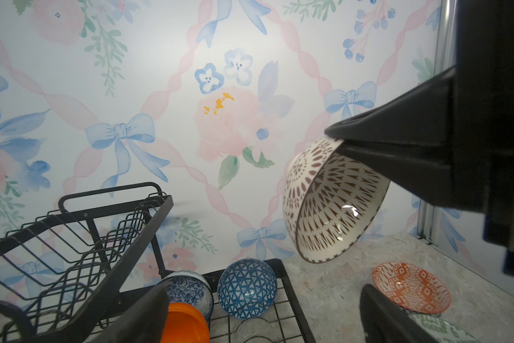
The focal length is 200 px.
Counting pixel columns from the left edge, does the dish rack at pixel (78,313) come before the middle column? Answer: Yes.
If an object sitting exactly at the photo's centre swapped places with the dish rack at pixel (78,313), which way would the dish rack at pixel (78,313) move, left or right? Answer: Right.
